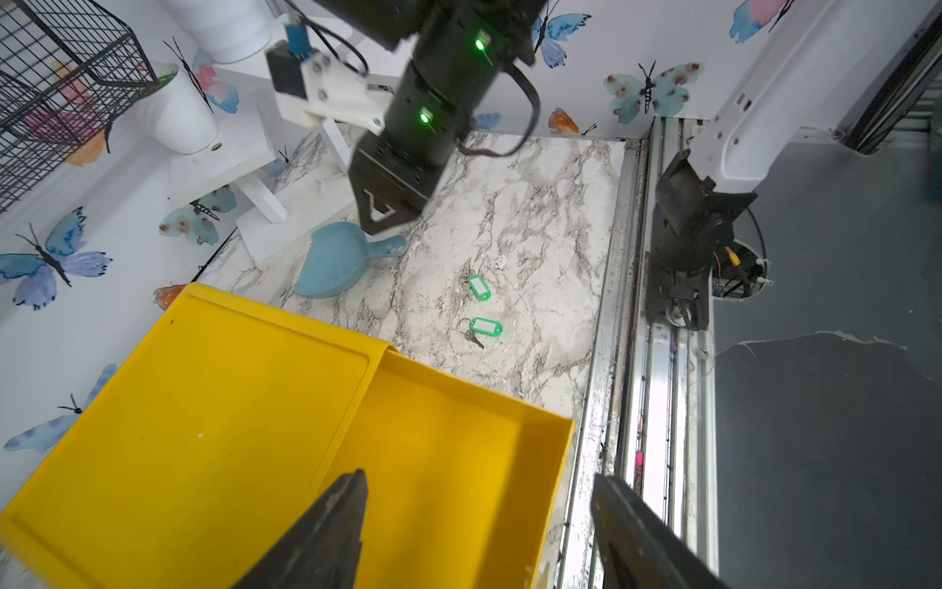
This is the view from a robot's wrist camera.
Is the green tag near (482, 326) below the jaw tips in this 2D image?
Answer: no
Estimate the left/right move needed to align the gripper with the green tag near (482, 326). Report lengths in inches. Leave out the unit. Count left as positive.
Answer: -0.4
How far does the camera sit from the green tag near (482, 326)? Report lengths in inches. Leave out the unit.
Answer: 18.4
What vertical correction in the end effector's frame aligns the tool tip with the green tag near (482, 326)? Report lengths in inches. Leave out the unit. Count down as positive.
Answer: 6.1
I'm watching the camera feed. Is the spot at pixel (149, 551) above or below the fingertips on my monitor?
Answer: below
